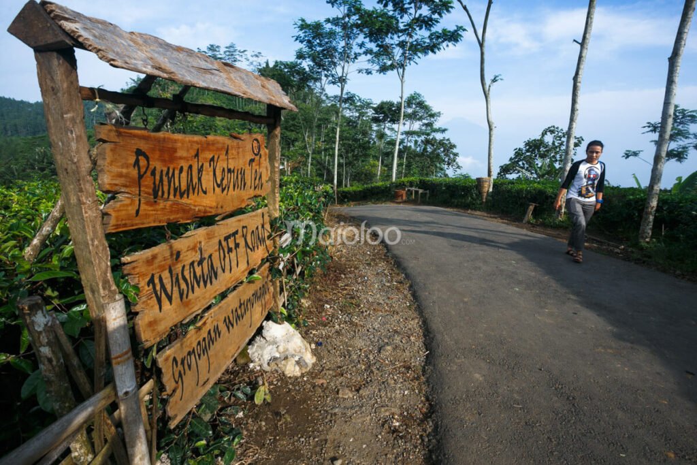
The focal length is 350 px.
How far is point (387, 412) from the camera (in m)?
2.66
